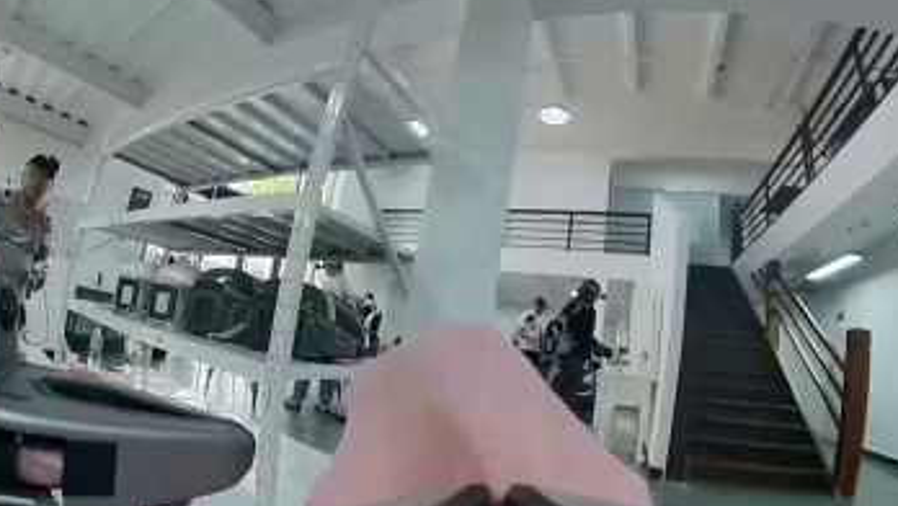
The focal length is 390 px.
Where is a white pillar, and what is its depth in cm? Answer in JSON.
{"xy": [458, 259], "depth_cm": 122.8}
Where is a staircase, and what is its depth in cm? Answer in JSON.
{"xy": [739, 429], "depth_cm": 292.7}
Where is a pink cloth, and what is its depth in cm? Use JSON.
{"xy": [452, 411], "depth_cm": 12.0}
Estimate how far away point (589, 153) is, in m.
6.508
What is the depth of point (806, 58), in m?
3.798
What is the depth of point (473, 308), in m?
1.282
